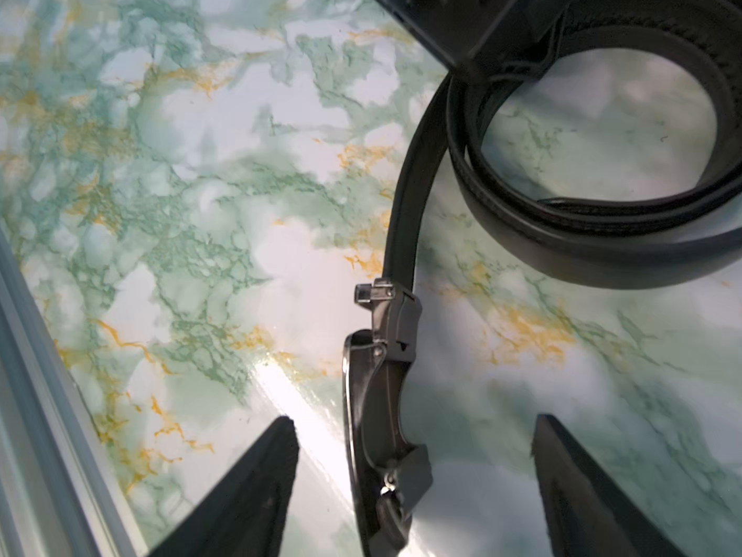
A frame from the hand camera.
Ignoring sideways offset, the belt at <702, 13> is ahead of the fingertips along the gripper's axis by 0.110 m.
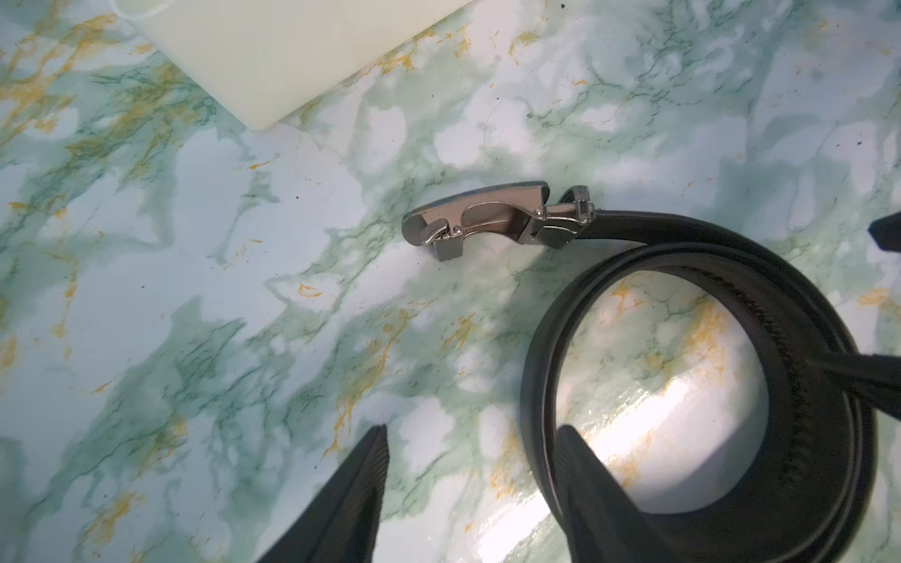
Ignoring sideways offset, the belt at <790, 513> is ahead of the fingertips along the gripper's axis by 0.015 m.
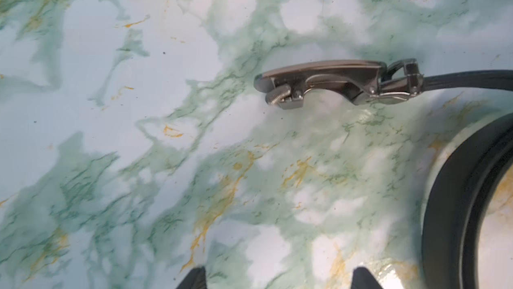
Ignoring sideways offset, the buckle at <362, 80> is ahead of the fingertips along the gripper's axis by 0.093 m.
